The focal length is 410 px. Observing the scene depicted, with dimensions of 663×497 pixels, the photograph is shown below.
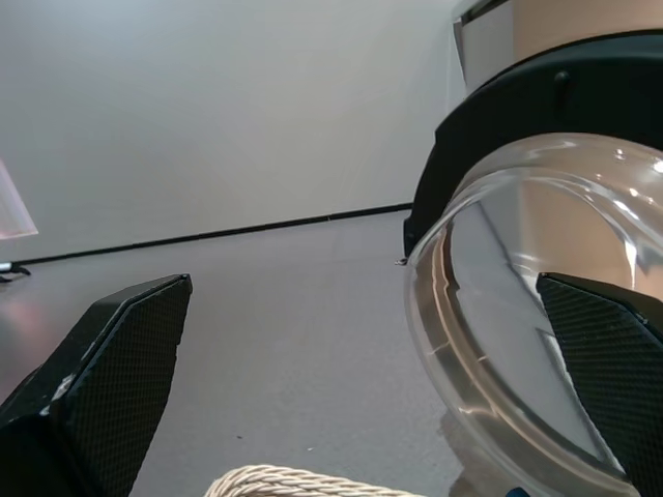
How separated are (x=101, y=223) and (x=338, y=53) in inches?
57.02

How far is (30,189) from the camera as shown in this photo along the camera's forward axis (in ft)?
6.554

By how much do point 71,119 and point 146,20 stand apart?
0.588 meters

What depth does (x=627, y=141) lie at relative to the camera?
0.224 m

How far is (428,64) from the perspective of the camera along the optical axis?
4.999 ft

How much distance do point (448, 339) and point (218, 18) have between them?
5.190ft

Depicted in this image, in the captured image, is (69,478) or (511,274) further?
(511,274)

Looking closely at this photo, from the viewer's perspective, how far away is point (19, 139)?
1861 millimetres

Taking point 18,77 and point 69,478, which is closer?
point 69,478

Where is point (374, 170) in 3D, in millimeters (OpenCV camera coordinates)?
(199, -335, 1761)

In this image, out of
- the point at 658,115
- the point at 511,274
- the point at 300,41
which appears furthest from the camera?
the point at 300,41

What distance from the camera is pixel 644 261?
223 mm

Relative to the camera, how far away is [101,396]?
0.225 ft

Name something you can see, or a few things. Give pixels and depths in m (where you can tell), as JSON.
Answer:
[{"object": "bare pale floor", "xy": [290, 342]}, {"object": "plain white wall", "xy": [206, 114], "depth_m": 1.717}]

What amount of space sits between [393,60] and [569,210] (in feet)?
4.770

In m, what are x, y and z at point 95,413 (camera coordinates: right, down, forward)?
(-0.039, 0.028, 0.067)

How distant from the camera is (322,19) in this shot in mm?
1491

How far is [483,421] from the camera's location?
14.41 inches
